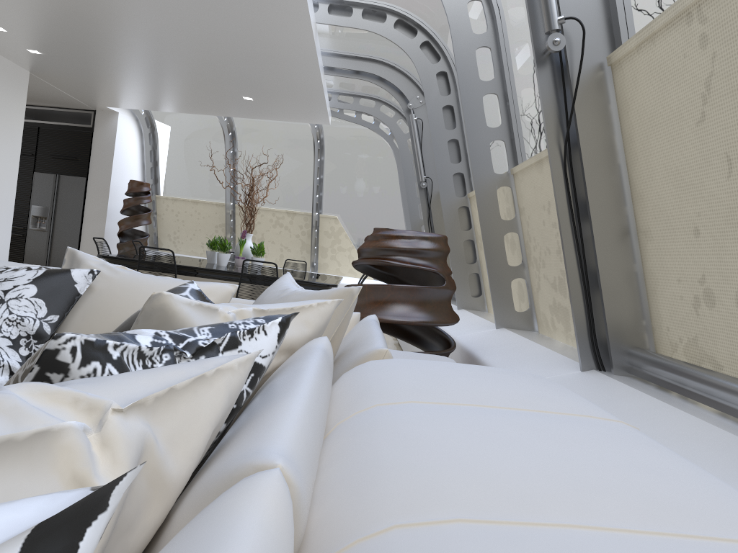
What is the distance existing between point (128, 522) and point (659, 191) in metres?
2.08

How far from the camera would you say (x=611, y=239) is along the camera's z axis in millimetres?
2441

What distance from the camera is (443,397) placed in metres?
1.05

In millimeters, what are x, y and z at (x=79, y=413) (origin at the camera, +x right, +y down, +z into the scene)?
(-260, 123, 574)

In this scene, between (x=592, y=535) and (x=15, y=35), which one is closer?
(x=592, y=535)

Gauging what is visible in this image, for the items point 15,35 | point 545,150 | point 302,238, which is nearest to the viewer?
point 545,150

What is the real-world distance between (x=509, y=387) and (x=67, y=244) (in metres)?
10.7

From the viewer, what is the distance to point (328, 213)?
10.8 m

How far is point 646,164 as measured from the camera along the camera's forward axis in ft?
7.36

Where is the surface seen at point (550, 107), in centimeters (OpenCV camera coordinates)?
(71, -66, 251)

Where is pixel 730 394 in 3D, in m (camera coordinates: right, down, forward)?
(1.01, 0.33, 1.79)

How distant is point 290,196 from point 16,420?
10.5 m

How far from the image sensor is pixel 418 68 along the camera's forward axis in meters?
5.55

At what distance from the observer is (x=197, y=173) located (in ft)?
36.6

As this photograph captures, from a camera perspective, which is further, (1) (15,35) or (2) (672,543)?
(1) (15,35)

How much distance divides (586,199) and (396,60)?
4797 millimetres

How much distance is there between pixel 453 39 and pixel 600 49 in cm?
175

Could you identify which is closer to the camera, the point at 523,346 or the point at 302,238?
the point at 523,346

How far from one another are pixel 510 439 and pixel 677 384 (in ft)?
5.17

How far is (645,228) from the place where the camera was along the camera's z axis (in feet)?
7.66

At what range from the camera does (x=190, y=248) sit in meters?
11.5

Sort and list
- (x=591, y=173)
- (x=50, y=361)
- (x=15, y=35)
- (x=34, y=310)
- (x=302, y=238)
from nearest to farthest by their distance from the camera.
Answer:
(x=50, y=361), (x=34, y=310), (x=591, y=173), (x=15, y=35), (x=302, y=238)

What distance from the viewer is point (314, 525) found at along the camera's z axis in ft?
2.09
